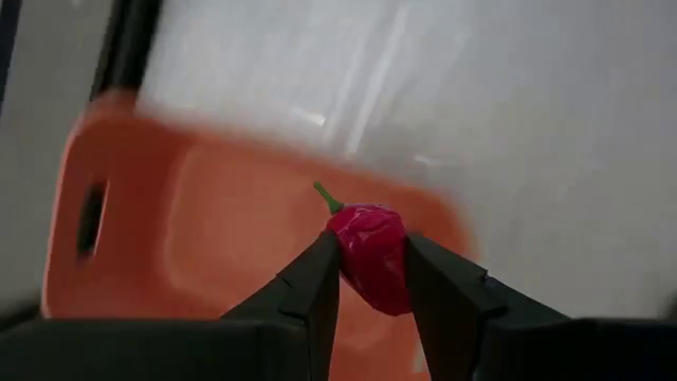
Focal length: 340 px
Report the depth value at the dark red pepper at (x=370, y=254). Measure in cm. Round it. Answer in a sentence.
It's about 10 cm away.
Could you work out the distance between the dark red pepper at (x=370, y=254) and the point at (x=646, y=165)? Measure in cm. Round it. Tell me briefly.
21 cm or so.
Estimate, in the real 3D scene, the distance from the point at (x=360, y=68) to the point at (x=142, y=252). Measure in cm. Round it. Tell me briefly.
Best guess: 19 cm.
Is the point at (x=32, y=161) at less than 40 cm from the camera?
yes
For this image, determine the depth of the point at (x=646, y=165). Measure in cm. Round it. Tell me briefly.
About 21 cm from the camera.
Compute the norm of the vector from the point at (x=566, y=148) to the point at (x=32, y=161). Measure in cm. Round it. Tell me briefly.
About 38 cm.
